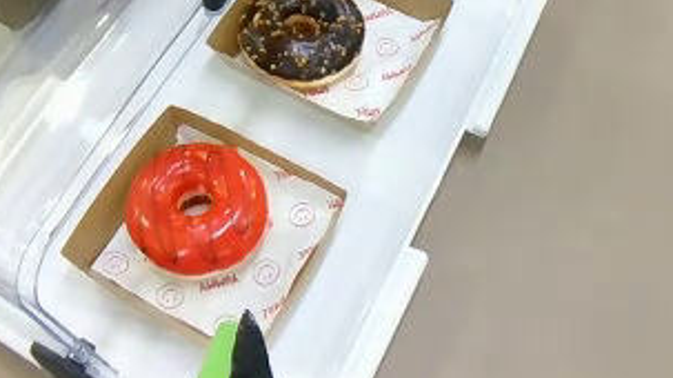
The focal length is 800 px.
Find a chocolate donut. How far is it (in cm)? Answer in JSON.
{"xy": [305, 30], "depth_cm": 58.6}
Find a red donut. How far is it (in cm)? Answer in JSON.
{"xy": [196, 207], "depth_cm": 50.3}
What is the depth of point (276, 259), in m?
0.504
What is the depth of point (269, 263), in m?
0.501
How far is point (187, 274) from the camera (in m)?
0.475
